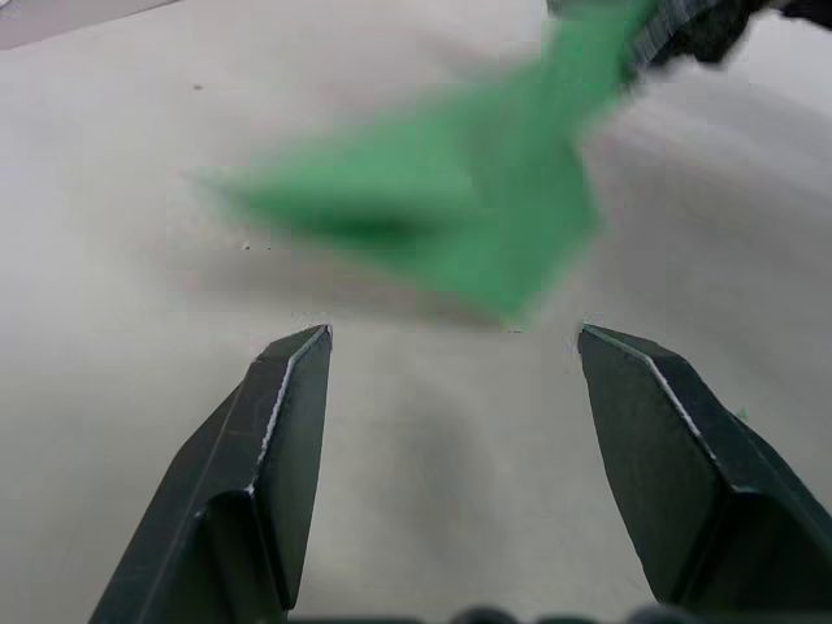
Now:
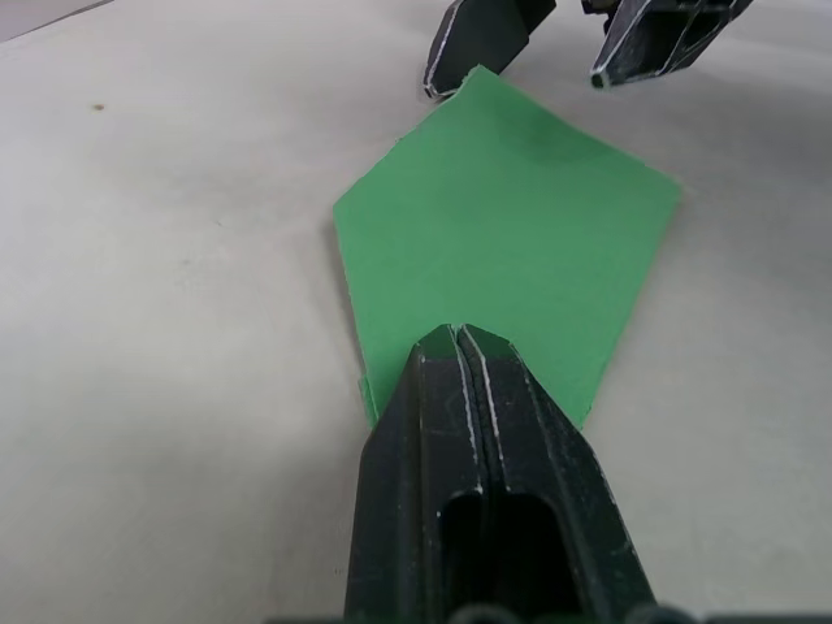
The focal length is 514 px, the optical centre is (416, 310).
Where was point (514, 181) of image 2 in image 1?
[502, 222]
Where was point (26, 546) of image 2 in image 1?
[182, 394]
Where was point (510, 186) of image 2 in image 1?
[498, 226]
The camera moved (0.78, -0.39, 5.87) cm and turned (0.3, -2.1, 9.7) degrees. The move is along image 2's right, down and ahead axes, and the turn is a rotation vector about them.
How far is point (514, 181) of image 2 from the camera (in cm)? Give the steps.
In image 1: (502, 222)
Lens distortion: small
Corrected for the turn = (502, 222) rotated by (-0.3, 2.1, -9.7) degrees = (505, 209)
Shift in y = 209 - 181 = 28 px
Pixels from centre = 209 - 310 = -101 px
Depth = (focal length · move down - pixels from centre · move ahead) / shift = (514 · (-0.39) - (-101) · 5.87) / 28 = (-200.46 - (-592.87)) / 28 = 392.41 / 28 = 14.0 cm
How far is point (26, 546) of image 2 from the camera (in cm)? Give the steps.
In image 1: (182, 394)
Lens distortion: small
Corrected for the turn = (182, 394) rotated by (-0.3, 2.1, -9.7) degrees = (221, 432)
Shift in x = 221 - 26 = 195 px
Pixels from centre = 221 - 416 = -195 px
Depth = (focal length · move right - pixels from centre · move ahead) / shift = (514 · 0.78 - (-195) · 5.87) / 195 = (400.92 - (-1144.65)) / 195 = 1545.57 / 195 = 7.9 cm
